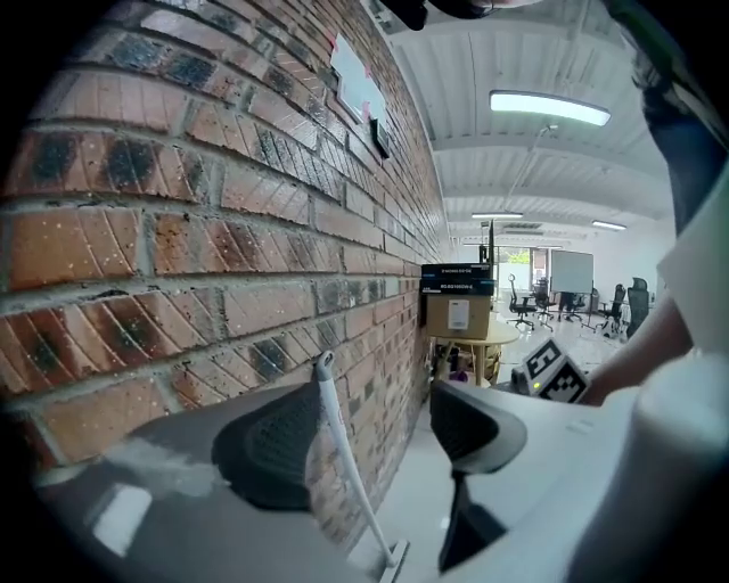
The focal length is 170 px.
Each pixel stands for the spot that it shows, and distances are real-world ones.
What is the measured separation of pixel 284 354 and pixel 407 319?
1.797 feet

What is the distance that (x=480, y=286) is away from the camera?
744 millimetres

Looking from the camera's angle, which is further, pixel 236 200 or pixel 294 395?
pixel 236 200

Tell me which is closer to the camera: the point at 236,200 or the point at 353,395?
the point at 236,200

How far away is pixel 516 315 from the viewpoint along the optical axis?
3316 mm

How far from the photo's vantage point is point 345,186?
0.276 meters

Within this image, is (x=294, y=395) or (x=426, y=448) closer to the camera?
(x=294, y=395)

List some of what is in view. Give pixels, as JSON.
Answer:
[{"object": "broom", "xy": [343, 457]}]

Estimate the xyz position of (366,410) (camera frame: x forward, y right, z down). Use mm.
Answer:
(383, -9, 281)

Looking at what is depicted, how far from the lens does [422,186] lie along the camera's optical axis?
93.7cm

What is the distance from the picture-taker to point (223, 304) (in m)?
0.127

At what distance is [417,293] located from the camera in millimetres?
824

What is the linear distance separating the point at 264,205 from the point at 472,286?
0.858 m

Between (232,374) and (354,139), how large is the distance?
443 millimetres

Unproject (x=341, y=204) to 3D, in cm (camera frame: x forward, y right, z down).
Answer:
(26.9, -4.8, -15.7)

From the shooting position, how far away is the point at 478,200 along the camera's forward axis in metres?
3.197

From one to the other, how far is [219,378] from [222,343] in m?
0.034

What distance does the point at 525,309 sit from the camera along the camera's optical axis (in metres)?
2.793
